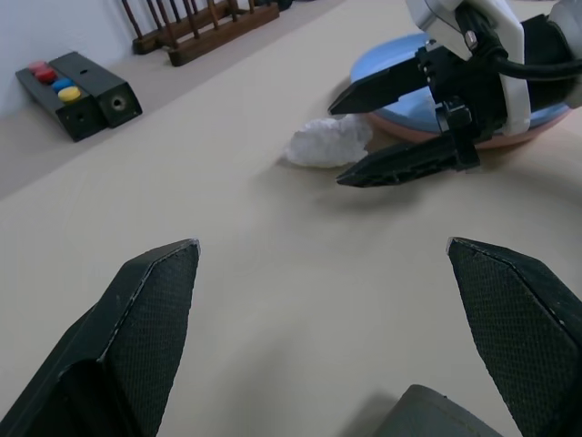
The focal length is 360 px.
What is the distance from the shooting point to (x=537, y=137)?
28.4 centimetres

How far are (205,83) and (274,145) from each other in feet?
0.591

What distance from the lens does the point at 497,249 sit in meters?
0.083

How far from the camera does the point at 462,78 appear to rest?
0.676ft

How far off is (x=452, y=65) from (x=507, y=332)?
187 millimetres

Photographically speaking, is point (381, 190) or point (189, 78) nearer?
point (381, 190)

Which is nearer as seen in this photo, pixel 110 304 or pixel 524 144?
pixel 110 304

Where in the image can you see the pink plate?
(509, 140)

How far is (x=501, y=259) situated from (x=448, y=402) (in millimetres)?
87

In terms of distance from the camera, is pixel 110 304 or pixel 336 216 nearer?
pixel 110 304

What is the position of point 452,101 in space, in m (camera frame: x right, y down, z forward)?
(0.095, -0.070, 0.210)

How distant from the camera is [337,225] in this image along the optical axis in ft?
0.809

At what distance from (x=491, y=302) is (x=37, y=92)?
0.505 meters

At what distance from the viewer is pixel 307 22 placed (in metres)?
0.544

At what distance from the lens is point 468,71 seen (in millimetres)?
203

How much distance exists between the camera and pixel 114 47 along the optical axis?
0.531m

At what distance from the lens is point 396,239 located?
230 millimetres

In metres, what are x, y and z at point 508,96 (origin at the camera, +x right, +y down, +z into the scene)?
(0.120, -0.068, 0.194)
